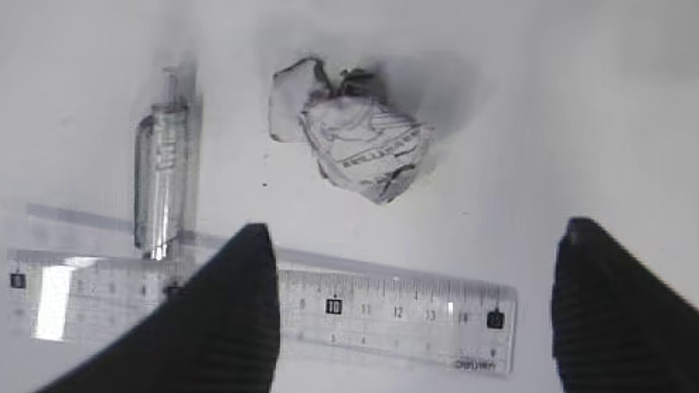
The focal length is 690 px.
In the direction the gripper is pointing, how far off is the ruler located at (333, 313)? I need it in centimeters. Format: JSON
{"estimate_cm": 7.3}
Determine the lateral and vertical displacement of the end effector required to align it with the ruler located at (333, 313) in the tool frame. I need it in centimeters. Format: JSON Count left and up as positive.
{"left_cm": 2.3, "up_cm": -8.1}
